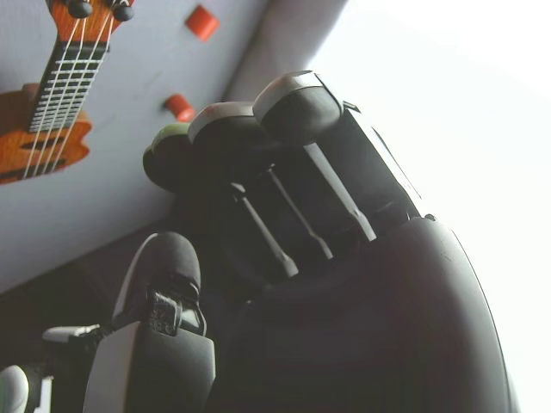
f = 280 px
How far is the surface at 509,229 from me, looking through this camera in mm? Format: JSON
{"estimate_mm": 383}

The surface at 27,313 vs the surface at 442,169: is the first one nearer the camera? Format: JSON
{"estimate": false}

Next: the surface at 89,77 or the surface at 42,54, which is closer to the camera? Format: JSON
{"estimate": "surface at 89,77"}

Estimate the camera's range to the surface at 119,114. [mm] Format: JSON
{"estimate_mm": 361}

